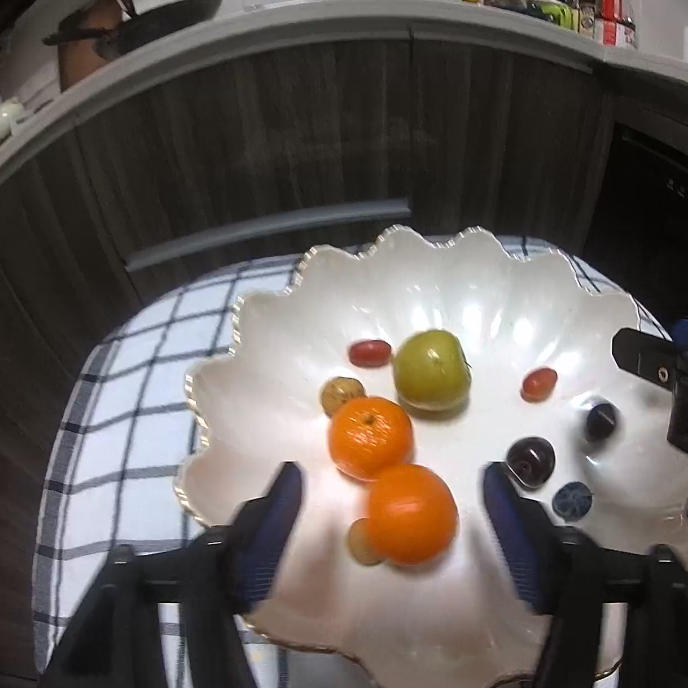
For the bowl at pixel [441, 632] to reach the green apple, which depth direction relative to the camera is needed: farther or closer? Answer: Farther.
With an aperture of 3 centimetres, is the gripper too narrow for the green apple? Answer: Yep.
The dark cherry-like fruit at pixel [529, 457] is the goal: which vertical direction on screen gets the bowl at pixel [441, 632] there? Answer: Up.
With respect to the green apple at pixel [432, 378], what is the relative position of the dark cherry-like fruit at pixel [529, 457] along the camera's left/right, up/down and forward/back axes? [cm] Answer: 5.1 centimetres right, 4.2 centimetres down, 1.7 centimetres back.
